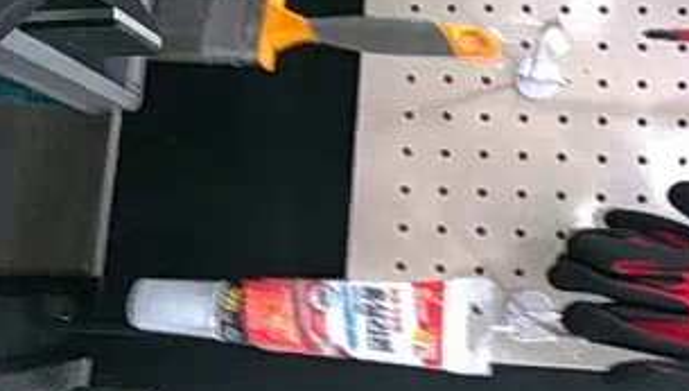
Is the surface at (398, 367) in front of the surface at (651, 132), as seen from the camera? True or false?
False
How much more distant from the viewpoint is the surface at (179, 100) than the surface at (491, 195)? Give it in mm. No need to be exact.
Close to 147 mm.
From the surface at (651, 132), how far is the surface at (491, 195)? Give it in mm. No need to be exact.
Roughly 127 mm in a straight line.
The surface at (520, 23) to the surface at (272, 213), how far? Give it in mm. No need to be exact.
Best guess: 265 mm.
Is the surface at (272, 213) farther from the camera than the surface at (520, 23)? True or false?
True
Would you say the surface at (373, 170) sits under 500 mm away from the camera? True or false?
True
